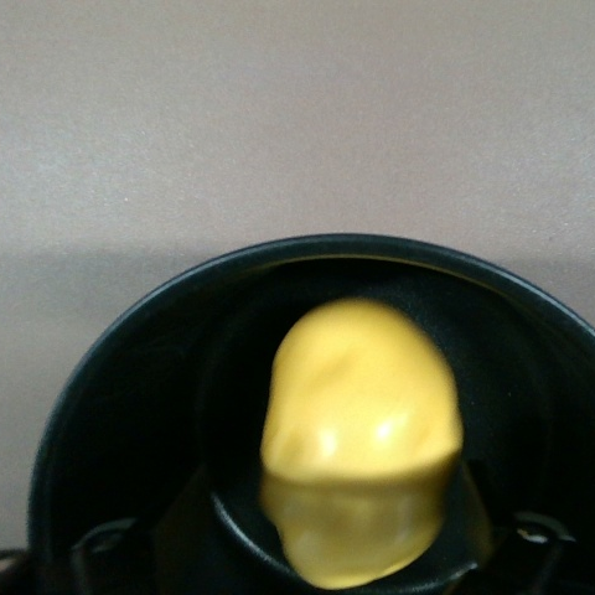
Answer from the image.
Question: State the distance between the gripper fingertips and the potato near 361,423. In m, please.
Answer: Around 0.045 m to the potato near 361,423.

